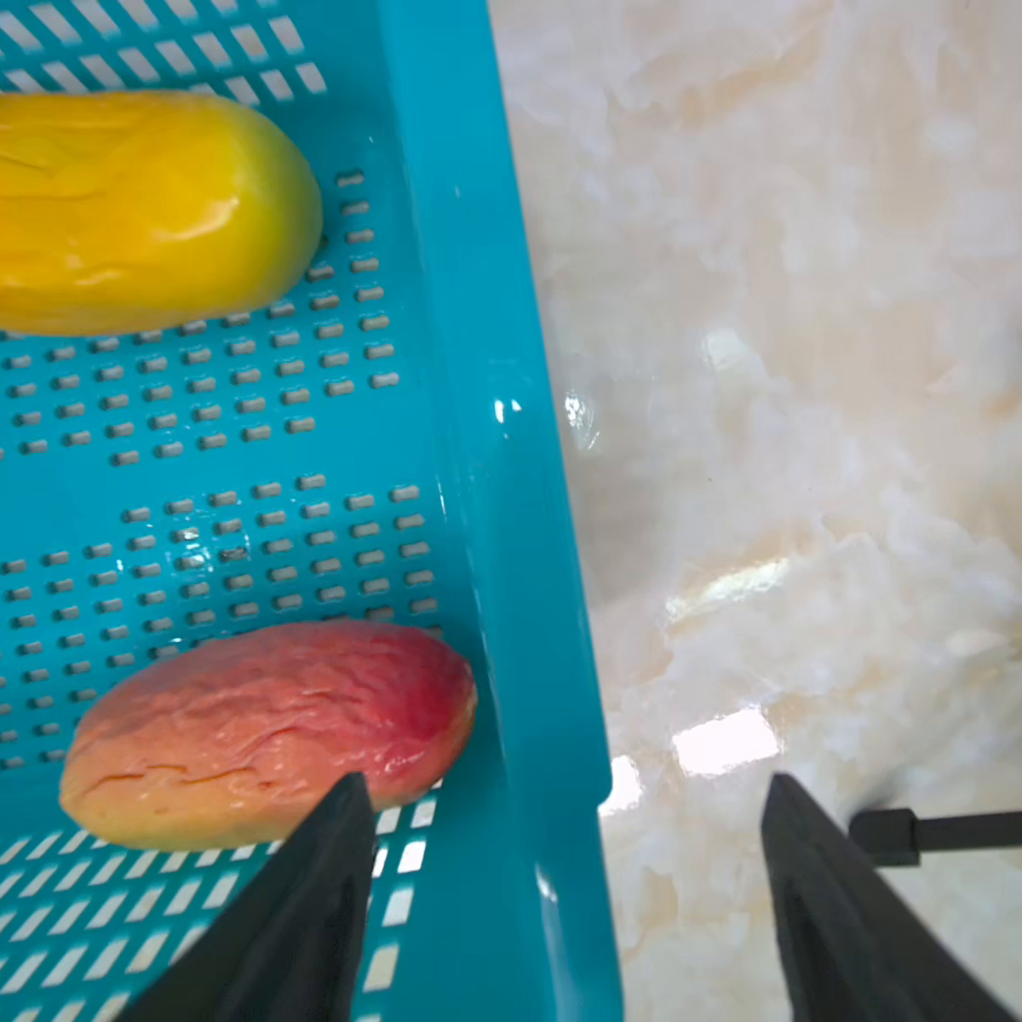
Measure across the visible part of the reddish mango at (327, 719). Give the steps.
Physical span ~ 10.8 cm
Edge pixels: (60, 787), (474, 683)
Apparent span = sqrt((474 - 60)**2 + (787 - 683)**2) = 427 px
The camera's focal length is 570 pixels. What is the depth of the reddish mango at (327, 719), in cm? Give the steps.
Depth = focal length * physical span / apparent span = 570 * 10.8 / 427 = 14.4 cm
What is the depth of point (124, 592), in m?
0.19
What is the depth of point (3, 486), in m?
0.19
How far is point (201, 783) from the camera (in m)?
0.14
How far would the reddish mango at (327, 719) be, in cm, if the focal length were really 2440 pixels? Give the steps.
Depth = focal length * physical span / apparent span = 2440 * 10.8 / 427 = 61.7 cm
